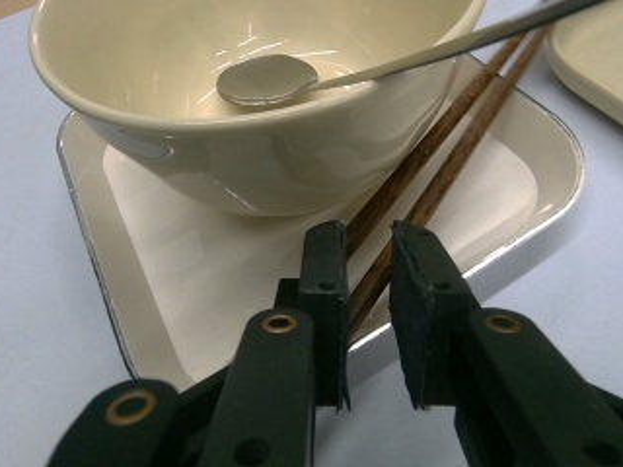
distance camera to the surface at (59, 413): 12.6 cm
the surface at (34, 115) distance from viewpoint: 20.3 cm
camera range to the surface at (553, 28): 17.0 cm
